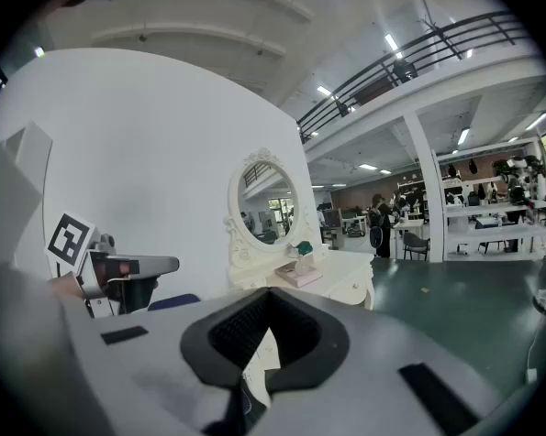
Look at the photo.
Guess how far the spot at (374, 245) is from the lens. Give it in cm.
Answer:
261.7
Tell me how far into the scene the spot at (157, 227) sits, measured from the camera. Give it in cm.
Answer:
54.0
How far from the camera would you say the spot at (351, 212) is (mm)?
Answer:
5129
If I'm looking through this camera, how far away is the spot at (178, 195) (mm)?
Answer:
607
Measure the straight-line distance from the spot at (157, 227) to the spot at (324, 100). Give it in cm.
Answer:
384.4
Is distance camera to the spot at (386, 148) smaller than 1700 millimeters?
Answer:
No.
